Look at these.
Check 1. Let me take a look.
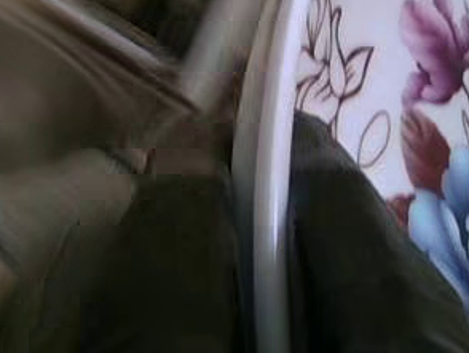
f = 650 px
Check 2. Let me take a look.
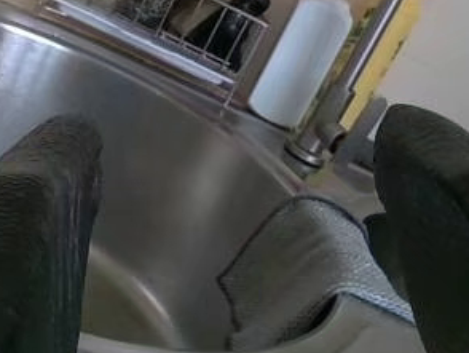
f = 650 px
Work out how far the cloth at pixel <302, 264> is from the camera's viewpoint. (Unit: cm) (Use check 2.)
42.7
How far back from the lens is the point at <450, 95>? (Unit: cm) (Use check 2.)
69.1
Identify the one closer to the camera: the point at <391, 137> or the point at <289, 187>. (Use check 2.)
point at <391, 137>
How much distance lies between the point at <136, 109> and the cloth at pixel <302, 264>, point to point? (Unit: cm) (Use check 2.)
21.8
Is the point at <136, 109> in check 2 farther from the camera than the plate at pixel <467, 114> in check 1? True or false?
true
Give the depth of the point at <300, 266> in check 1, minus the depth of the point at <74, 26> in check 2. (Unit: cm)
-50.0
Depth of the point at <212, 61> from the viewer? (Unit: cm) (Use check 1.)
51.1
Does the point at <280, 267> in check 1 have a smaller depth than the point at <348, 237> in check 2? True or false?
true
